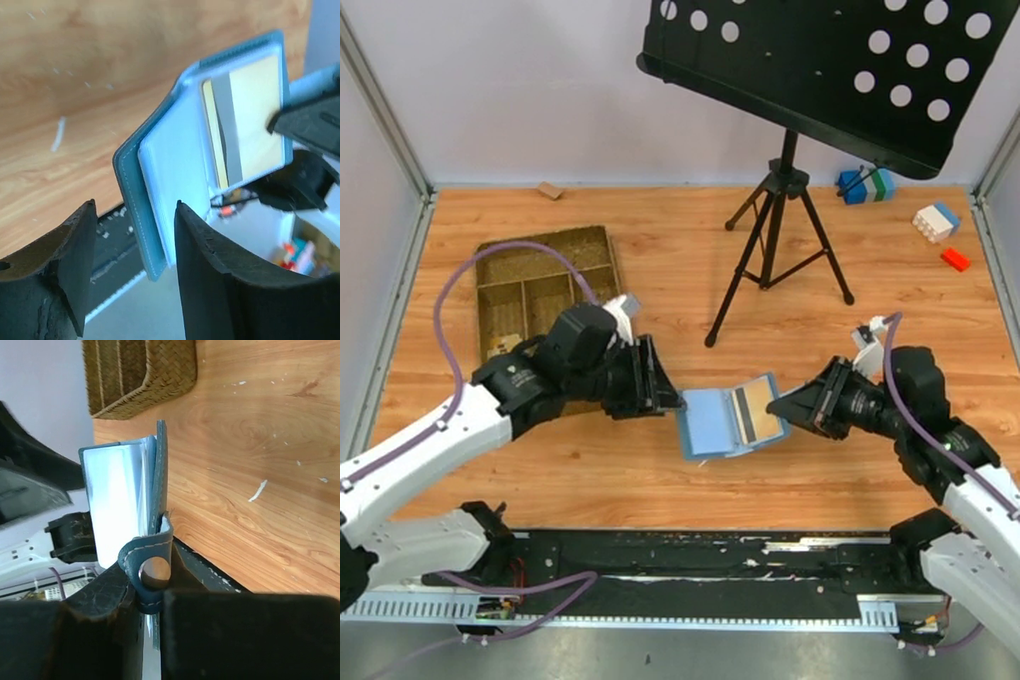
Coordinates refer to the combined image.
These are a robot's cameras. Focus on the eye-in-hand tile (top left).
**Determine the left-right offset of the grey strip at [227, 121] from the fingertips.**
2.4 in to the right or so.

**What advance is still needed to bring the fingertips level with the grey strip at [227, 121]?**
Approx. 3.1 in.

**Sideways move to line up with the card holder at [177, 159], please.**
My estimate is 0.9 in to the right.

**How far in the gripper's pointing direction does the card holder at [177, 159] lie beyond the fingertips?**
Something like 1.5 in.

